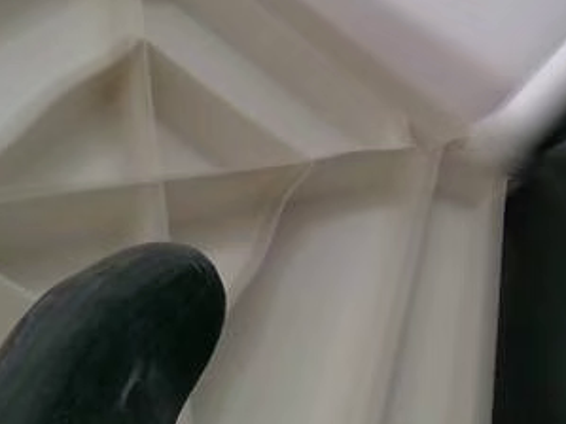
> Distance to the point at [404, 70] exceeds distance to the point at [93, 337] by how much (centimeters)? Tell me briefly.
Estimated 46.6 centimeters.
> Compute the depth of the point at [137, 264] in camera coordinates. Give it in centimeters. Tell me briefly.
It's about 8.9 centimeters away.
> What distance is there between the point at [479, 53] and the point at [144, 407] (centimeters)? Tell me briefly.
approx 49.2 centimeters
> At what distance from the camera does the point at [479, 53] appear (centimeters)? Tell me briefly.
52.8 centimeters or so.
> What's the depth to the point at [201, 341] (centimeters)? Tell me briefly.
Looks like 9.4 centimeters.
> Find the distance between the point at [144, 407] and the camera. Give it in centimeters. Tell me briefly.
7.8 centimeters.
